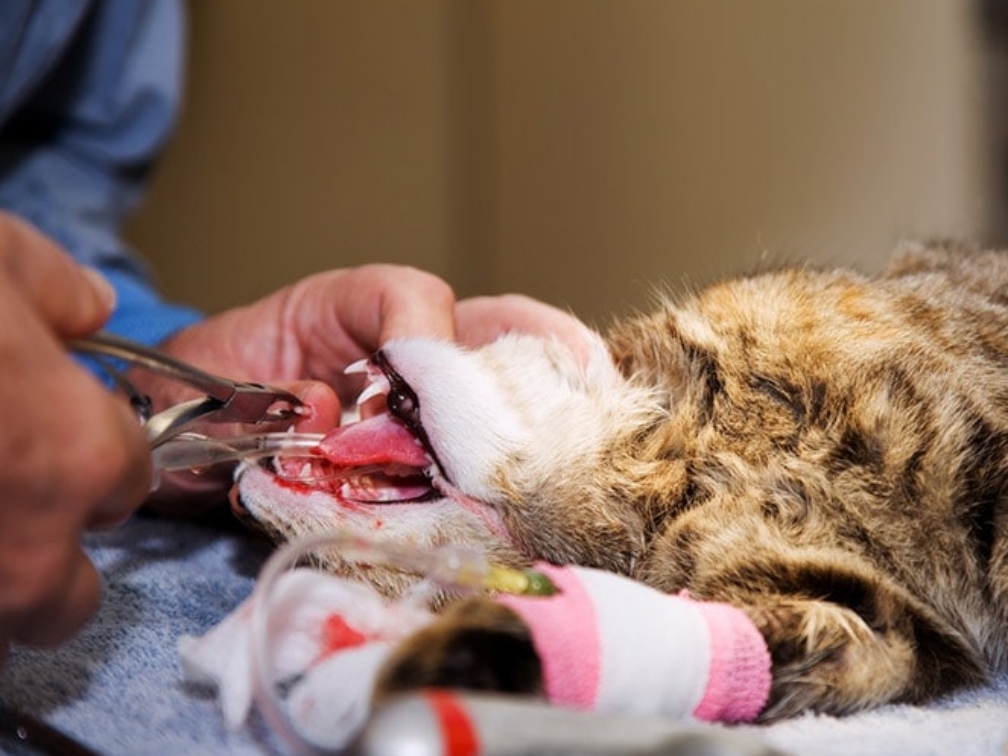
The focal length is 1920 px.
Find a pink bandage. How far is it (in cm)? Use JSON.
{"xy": [645, 650], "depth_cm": 42.7}
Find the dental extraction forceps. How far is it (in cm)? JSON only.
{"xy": [201, 411], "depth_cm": 47.4}
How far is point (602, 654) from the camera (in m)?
0.422
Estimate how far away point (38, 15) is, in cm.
69.5
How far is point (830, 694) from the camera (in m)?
0.478
